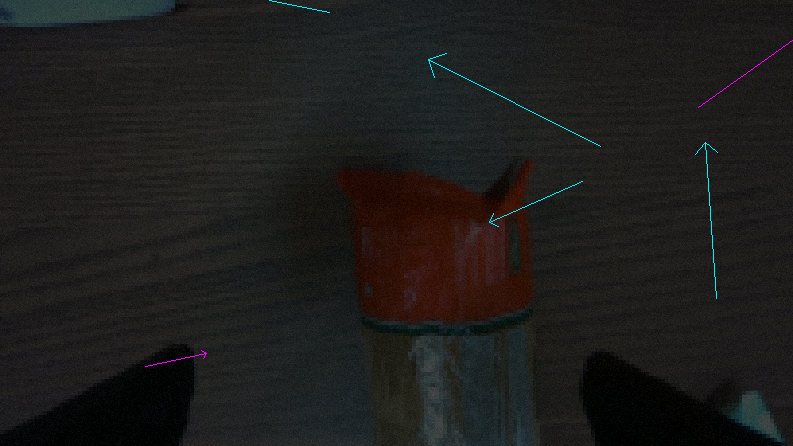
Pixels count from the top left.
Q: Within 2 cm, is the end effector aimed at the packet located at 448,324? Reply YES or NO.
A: NO
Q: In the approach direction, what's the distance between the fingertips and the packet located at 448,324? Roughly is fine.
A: About 6 cm along the axis.
